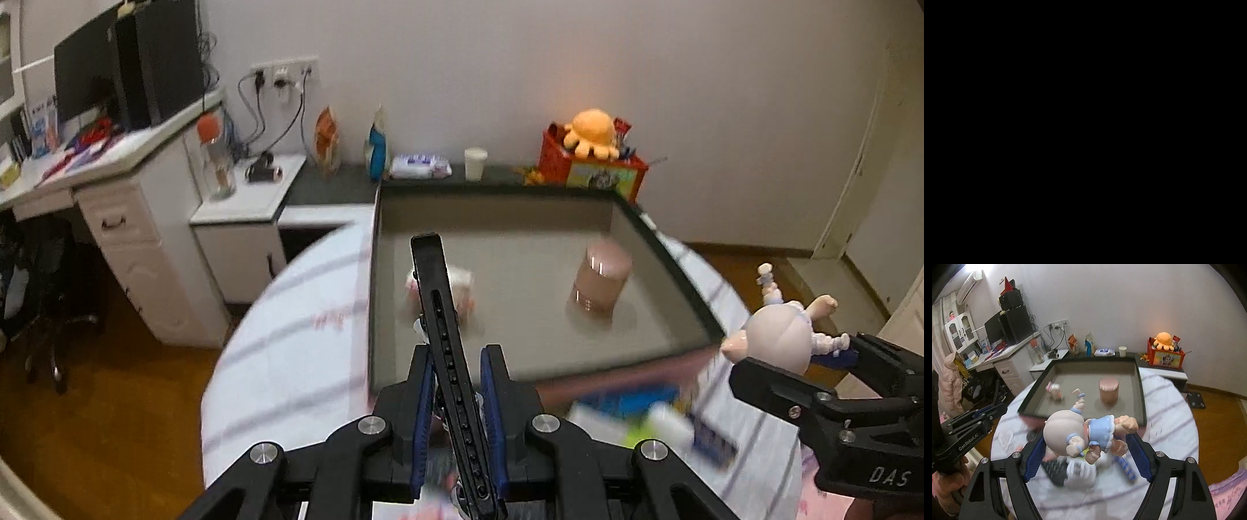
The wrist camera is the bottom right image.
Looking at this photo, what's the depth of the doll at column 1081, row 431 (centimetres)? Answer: Roughly 9.0 centimetres.
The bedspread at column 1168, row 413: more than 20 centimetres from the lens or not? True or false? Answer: True.
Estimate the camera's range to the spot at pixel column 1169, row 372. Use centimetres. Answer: Approximately 83.4 centimetres.
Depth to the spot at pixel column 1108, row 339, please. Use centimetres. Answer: That's 109.7 centimetres.
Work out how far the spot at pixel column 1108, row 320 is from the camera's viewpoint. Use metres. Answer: The spot at pixel column 1108, row 320 sits about 0.951 metres away.
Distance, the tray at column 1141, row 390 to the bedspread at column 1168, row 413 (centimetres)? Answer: approx 9.6 centimetres
